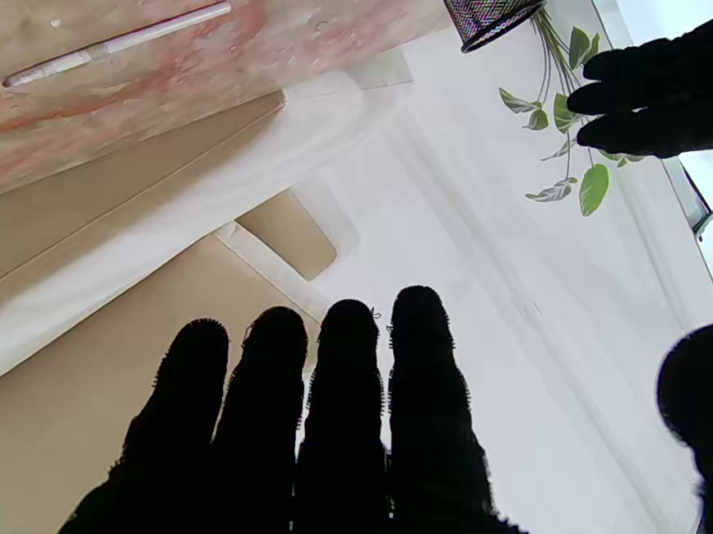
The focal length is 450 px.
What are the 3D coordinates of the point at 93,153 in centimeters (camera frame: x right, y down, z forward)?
(-28.3, -12.2, 47.0)

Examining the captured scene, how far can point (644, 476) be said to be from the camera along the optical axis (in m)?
0.857

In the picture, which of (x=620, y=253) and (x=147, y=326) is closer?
(x=147, y=326)

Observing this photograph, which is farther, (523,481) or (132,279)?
(523,481)

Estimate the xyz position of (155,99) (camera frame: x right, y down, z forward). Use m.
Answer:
(-0.195, -0.163, 0.428)

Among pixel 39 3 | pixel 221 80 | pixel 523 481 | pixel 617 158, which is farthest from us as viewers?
pixel 617 158

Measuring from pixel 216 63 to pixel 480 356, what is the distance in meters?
0.549

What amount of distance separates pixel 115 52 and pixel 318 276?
13.86 inches

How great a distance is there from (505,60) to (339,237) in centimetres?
57.9

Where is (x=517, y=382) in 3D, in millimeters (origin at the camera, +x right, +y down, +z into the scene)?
(260, 187, 739)

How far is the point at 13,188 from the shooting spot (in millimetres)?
447

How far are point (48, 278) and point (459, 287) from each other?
0.554 metres

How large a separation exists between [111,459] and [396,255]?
440 mm

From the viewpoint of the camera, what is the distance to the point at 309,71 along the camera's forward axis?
59.9cm

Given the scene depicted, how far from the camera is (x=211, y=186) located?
21.59 inches

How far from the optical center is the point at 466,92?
2.834 feet

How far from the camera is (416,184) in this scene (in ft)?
2.420

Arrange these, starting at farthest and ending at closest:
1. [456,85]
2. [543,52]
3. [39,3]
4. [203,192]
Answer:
[543,52] > [456,85] > [203,192] > [39,3]

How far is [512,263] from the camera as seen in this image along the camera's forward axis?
2.658 ft

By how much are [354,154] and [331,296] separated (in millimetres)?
230

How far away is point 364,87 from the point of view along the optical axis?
72.5cm

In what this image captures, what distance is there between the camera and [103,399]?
17.27 inches
